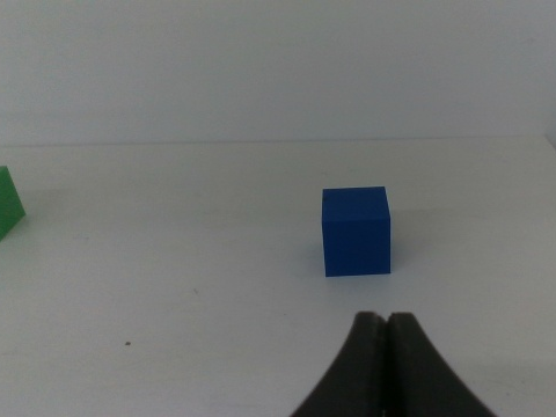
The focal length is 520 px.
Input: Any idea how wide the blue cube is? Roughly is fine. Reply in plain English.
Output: Close to 49 mm.
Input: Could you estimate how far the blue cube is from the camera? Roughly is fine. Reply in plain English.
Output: It's about 382 mm away.
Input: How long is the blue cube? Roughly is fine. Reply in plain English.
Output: 70 mm, roughly.
